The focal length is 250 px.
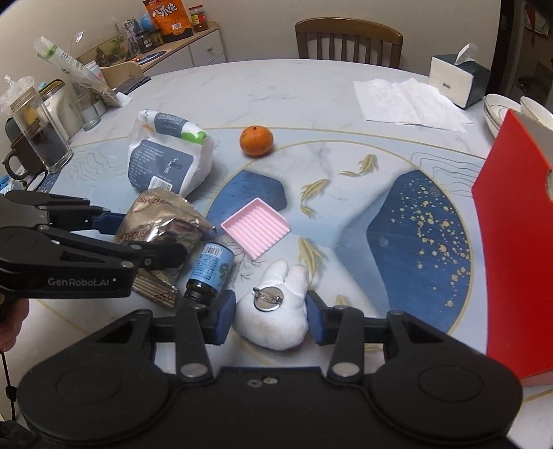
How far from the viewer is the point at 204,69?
1.660 feet

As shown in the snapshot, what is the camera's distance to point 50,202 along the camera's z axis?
14.7 cm

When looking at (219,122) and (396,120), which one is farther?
(219,122)

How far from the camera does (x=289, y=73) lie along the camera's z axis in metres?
0.42

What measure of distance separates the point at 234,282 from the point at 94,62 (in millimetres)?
790

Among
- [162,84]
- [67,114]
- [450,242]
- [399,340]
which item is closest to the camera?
[399,340]

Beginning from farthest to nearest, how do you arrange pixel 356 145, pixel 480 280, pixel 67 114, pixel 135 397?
1. pixel 67 114
2. pixel 356 145
3. pixel 480 280
4. pixel 135 397

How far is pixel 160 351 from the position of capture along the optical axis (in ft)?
0.55

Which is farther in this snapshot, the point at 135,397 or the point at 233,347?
the point at 233,347

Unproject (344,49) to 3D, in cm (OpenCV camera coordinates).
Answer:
(32.3, -81.7, 87.2)

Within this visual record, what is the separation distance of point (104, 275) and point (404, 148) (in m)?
0.31

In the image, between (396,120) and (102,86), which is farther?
(102,86)

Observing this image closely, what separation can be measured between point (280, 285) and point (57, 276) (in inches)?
4.57

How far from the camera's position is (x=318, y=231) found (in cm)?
21.2

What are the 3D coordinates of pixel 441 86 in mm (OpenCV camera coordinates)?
(305, -268, 327)

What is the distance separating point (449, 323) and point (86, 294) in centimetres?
23.4

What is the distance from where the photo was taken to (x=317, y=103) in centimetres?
33.9

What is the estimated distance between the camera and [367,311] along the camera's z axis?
0.554ft

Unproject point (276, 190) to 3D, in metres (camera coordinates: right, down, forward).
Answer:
(0.005, -0.044, 0.244)

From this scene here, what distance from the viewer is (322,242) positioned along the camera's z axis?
0.674 ft

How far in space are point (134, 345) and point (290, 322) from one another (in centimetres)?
8.2

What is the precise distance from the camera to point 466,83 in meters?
0.28

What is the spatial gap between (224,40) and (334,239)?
1232 millimetres
